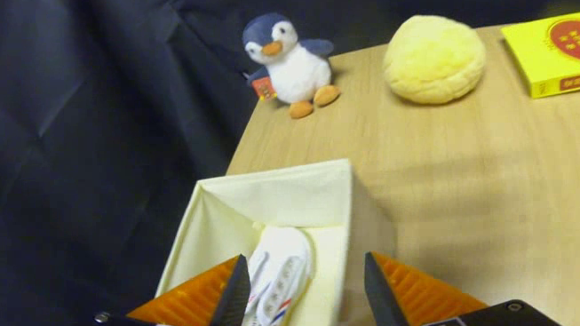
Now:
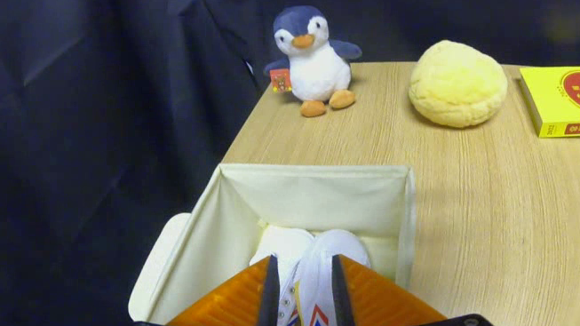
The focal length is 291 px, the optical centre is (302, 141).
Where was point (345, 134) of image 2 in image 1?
[332, 129]
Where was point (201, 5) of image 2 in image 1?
[185, 29]
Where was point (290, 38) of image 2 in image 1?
[258, 49]
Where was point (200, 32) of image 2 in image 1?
[191, 53]
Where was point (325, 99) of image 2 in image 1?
[310, 99]
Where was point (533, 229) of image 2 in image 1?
[534, 201]
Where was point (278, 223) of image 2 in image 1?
[272, 224]
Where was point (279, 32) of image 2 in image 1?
[248, 45]
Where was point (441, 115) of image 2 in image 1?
[419, 94]
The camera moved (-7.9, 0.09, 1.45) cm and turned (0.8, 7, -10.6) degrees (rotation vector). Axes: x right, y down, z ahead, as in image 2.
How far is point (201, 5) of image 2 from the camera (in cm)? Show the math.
In image 1: (185, 29)
Lens distortion: too large to triangulate
Depth by eye ≈ 73.8 cm
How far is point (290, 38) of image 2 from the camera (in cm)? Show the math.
In image 1: (258, 49)
Lens distortion: too large to triangulate
Depth by eye ≈ 46.1 cm
